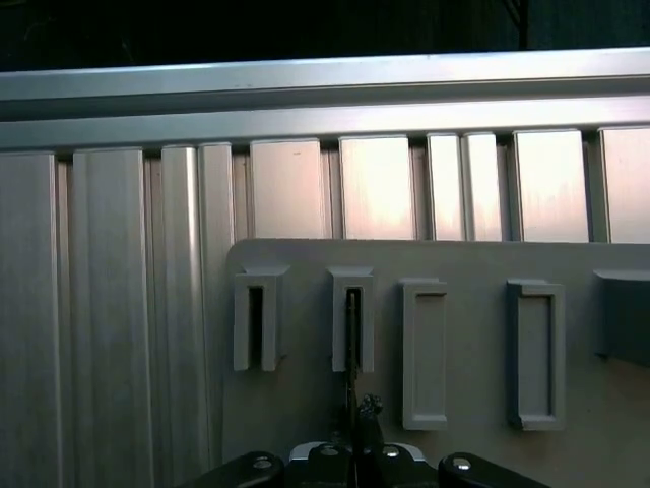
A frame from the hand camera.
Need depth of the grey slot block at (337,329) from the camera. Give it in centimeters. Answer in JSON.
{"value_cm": 15.3}
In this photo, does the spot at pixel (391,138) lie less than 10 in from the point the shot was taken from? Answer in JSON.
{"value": true}
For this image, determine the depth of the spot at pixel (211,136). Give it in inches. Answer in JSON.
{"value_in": 7.0}
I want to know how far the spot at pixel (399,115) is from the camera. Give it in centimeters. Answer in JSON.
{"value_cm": 18.0}
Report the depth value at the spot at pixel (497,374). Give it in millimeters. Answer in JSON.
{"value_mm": 170}
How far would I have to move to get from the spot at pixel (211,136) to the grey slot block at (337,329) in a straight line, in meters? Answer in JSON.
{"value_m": 0.101}
